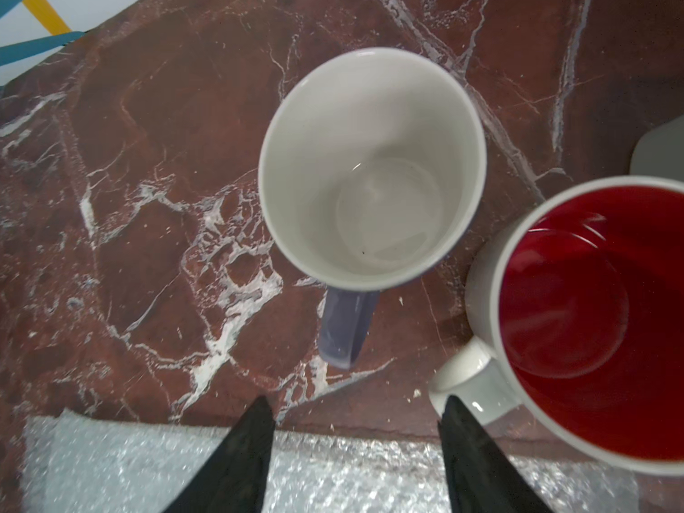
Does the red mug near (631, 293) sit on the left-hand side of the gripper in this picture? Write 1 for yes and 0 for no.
0
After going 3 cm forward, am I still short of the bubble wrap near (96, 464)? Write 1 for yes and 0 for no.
1
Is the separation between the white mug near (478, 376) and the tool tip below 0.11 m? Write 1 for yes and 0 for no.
1
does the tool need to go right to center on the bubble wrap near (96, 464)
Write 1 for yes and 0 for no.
0
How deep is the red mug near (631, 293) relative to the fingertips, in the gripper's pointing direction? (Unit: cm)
6
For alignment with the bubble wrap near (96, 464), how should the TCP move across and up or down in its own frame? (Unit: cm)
left 19 / down 15
